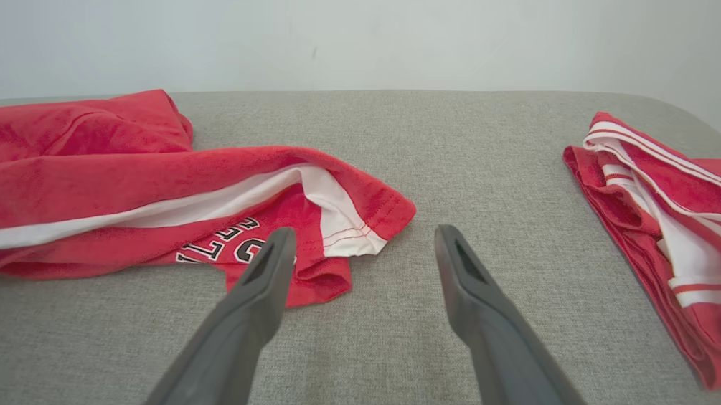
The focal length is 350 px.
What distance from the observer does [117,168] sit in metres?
0.18

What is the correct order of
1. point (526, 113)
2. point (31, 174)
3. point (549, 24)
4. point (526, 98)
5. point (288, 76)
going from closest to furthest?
point (31, 174) < point (526, 113) < point (526, 98) < point (549, 24) < point (288, 76)

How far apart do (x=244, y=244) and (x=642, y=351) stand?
8.37 inches

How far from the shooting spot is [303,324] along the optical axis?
178 mm

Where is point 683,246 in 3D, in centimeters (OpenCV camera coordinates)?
(18.0, 2.4, 18.1)

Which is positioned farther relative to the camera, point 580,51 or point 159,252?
point 580,51

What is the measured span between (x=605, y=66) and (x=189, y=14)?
649 millimetres

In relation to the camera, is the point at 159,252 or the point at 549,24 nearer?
the point at 159,252

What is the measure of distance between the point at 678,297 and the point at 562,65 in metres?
0.49

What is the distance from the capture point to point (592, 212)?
0.23 metres

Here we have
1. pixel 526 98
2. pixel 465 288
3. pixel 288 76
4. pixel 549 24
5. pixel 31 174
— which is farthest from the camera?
pixel 288 76

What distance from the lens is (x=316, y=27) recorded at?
1.813ft

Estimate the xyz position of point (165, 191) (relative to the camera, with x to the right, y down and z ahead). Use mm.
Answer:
(-103, -6, 190)

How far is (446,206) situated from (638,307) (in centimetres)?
12.2

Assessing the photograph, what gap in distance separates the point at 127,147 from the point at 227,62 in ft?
1.42

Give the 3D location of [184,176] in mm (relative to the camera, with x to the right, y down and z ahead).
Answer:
(-92, -13, 189)

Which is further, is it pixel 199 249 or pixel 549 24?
pixel 549 24

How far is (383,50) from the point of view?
0.56 metres

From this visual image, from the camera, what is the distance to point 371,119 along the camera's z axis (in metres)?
0.34

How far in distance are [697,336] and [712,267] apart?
4.4 centimetres

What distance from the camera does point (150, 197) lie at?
7.45 inches

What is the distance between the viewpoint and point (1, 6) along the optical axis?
22.31 inches

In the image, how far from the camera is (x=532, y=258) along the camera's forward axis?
0.20 metres
